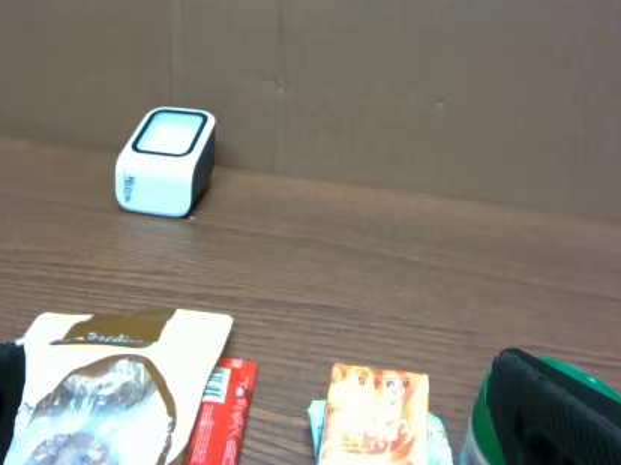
tcp to the thin red packet @ (227, 377) along the approach axis, how far
Tell me briefly. -> Roughly 166 millimetres ahead of the tips.
How far do you have to raise or lower the gripper, in its own frame, to point straight at the pale green packet @ (437, 440)? Tell me briefly. -> A correction of 136 millimetres down.
Quick one: is the thin red packet @ (227, 377) leftward of the tool tip? -> Yes.
